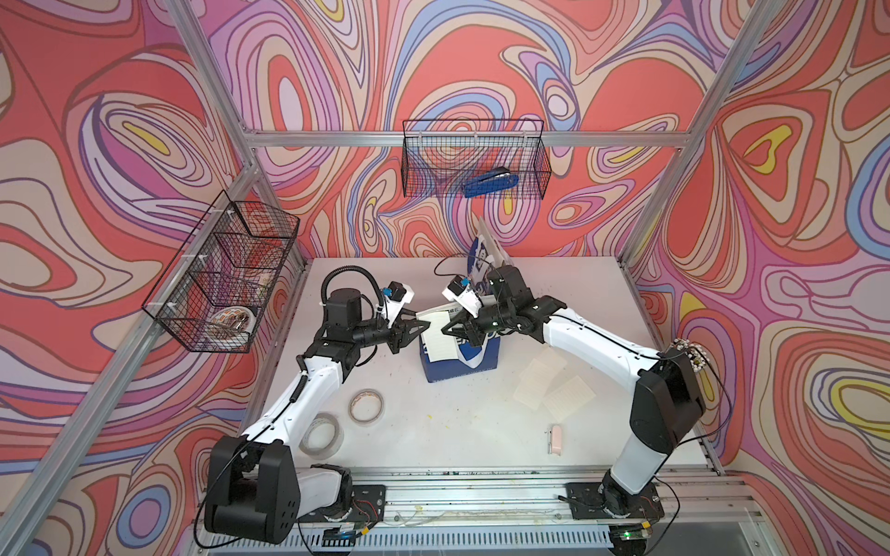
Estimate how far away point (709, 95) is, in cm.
82.9
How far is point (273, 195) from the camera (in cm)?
103.3
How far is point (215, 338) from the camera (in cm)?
66.4
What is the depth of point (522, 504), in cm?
76.1
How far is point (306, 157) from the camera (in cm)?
96.4
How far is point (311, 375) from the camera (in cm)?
54.2
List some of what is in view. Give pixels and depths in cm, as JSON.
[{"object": "pink white mini stapler", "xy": [556, 431], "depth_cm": 82.0}, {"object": "beige tape roll", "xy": [366, 406], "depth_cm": 89.0}, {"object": "clear tape roll", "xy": [324, 438], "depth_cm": 83.3}, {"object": "blue stapler in basket", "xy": [497, 180], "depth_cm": 90.8}]
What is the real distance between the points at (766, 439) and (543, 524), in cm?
50.5
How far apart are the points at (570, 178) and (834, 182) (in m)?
0.556
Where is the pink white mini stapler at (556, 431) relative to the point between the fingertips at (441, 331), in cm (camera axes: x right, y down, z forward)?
27.6, 24.3, 2.8
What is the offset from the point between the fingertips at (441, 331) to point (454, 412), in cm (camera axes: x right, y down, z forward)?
3.1, 21.9, 9.2
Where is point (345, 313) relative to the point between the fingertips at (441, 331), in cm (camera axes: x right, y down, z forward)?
-17.5, -5.2, -16.3
